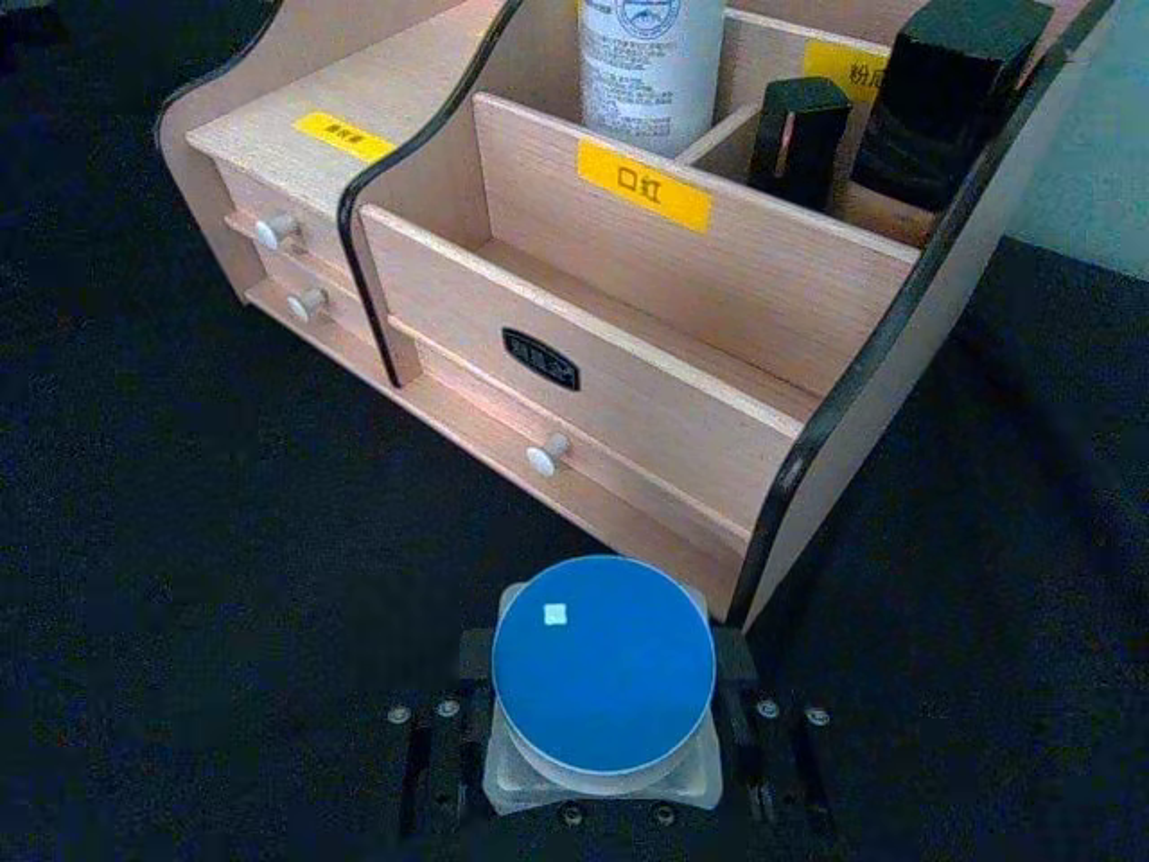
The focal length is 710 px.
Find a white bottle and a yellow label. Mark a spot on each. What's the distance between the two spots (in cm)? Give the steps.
White bottle: pixel (650, 61), depth ≈ 21.1 cm
Yellow label: pixel (645, 185), depth ≈ 21.9 cm
Difference in the image plane ≈ 3.5 cm
Depth difference = 21.9 - 21.1 = 0.8 cm
Distance = √(difference in the image plane² + depth difference²) = √(3.5² + 0.8²) = 3.6 cm
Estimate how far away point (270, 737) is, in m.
0.217
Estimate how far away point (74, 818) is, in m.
0.205
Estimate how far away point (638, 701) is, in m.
0.133
